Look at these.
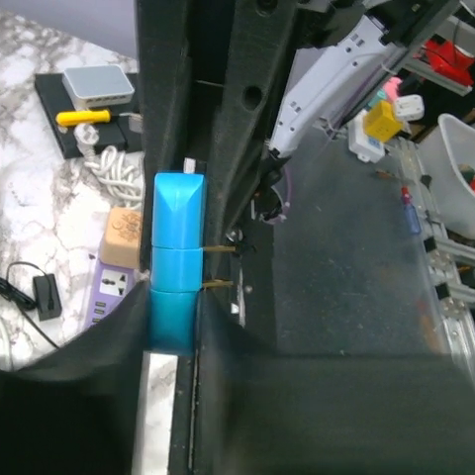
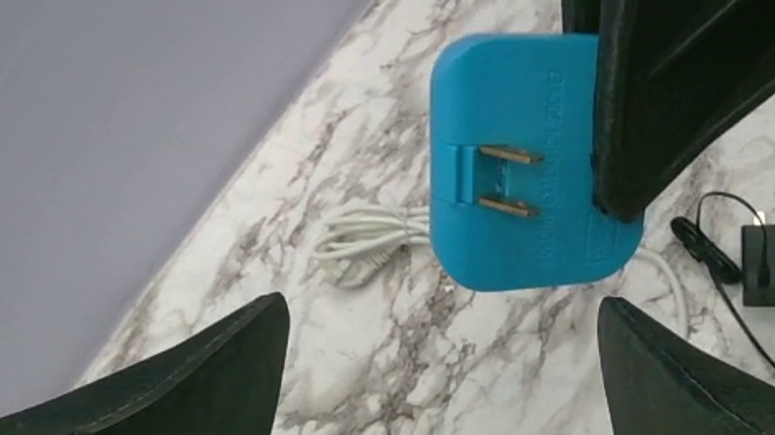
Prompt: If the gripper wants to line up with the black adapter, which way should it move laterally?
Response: right

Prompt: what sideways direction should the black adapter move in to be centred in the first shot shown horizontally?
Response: right

